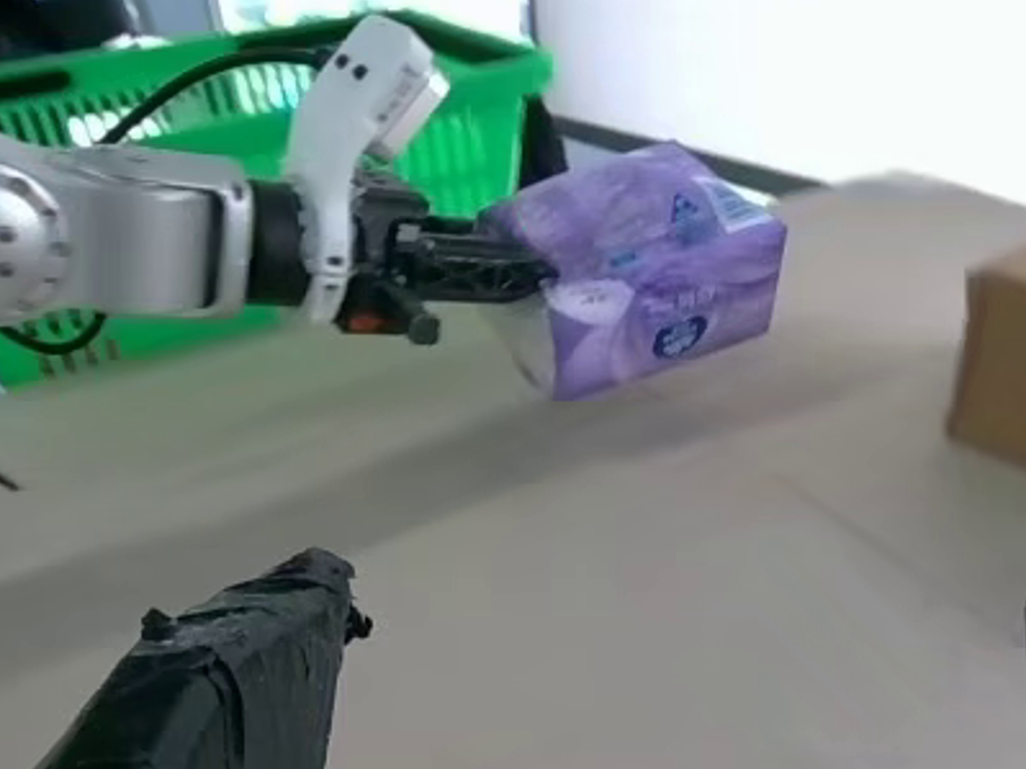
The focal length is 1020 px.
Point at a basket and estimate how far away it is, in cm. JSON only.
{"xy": [55, 101], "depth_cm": 69.1}
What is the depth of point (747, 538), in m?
0.40
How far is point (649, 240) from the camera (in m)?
0.44
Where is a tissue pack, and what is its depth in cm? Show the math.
Location: (664, 255)
Edge pixels: (546, 294), (775, 218)
Span in the image = √((775 − 546)² + (294 − 218)²) = 241 px
Physical span ≈ 11.0 cm
Distance from the camera = focal length × physical span / span in the image = 1020 × 11.0 / 241 = 46.6 cm
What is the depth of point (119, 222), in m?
0.33
